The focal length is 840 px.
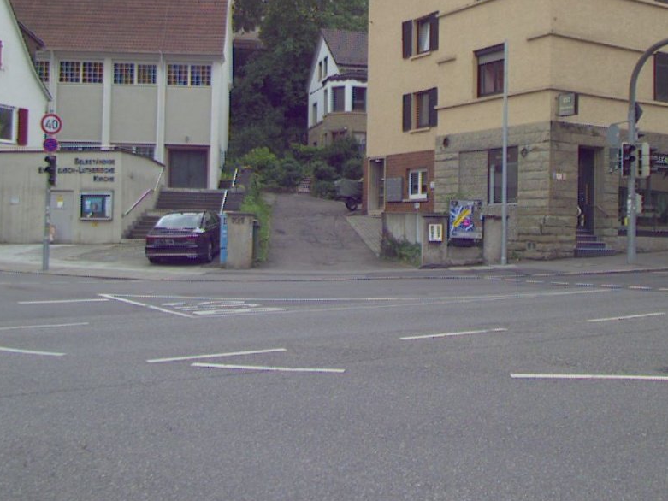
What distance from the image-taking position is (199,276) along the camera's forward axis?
1886 cm

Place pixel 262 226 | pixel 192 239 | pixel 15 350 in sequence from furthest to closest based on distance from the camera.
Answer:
pixel 262 226
pixel 192 239
pixel 15 350

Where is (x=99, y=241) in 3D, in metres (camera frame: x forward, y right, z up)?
(28.38, -7.95, 0.30)

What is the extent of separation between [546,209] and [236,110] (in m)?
42.6

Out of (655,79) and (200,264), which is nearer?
(200,264)

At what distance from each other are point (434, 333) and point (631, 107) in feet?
48.9

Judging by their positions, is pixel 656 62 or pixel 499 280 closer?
pixel 499 280

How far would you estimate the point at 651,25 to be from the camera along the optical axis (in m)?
26.3

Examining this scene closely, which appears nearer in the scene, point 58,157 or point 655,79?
point 655,79

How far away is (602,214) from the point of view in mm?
25426

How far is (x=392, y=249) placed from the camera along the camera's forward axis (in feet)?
84.1

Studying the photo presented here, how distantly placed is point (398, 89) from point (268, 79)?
31485mm

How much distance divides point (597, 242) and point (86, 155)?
60.2 ft

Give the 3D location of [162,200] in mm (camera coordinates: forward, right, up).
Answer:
(34747, -7140, 2011)

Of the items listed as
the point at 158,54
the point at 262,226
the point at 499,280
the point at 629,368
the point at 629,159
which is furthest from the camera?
the point at 158,54

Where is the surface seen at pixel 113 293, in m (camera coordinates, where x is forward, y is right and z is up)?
(14.10, -3.70, -0.70)

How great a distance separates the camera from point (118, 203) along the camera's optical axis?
31.1m

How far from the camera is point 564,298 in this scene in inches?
510

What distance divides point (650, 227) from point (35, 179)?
2195cm

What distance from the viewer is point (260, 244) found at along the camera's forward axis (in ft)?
87.1

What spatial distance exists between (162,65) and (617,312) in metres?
41.2

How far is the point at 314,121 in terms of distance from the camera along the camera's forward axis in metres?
59.4

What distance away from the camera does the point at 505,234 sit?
2530cm
